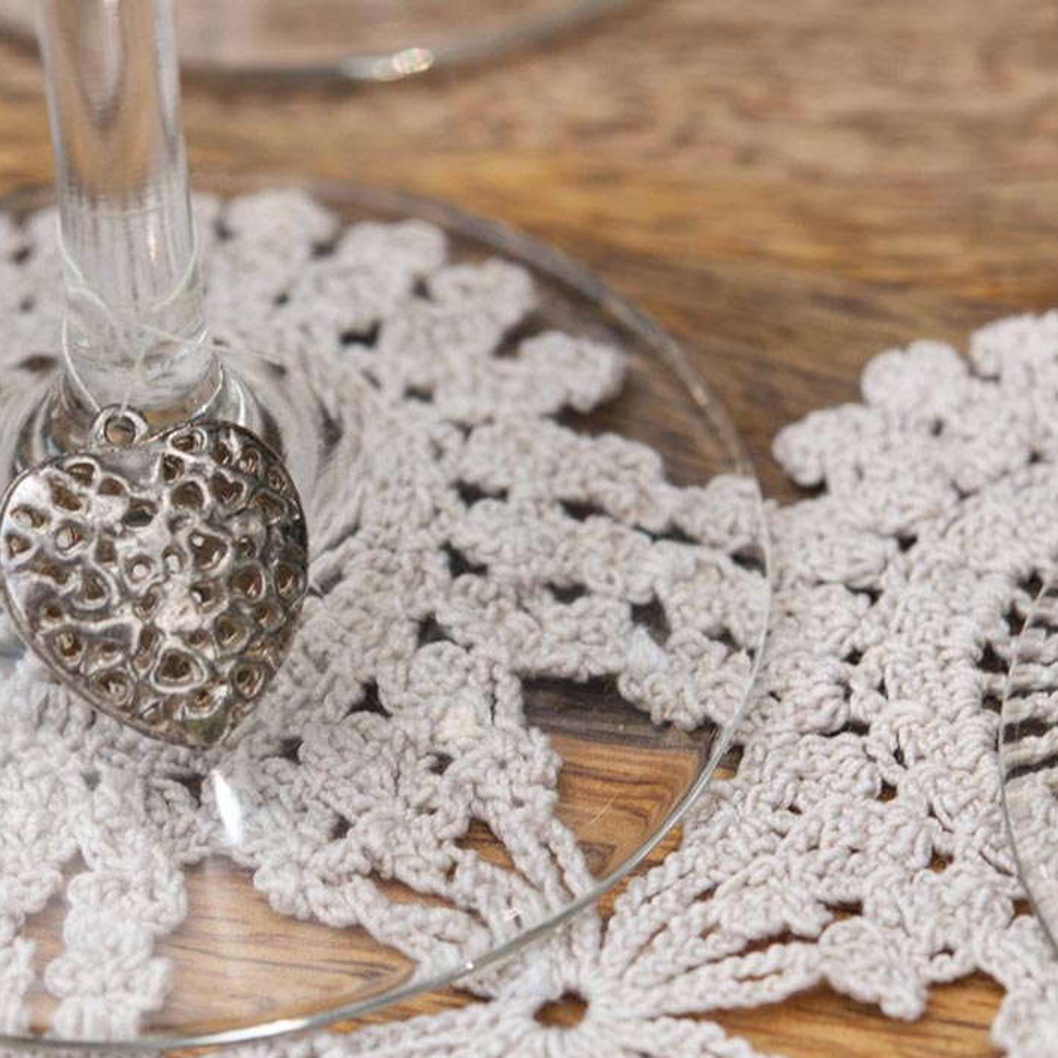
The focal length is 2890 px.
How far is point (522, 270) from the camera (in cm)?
22.3
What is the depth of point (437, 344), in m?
0.217
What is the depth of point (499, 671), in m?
0.192
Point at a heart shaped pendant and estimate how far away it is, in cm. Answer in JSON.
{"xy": [157, 572], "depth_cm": 17.9}
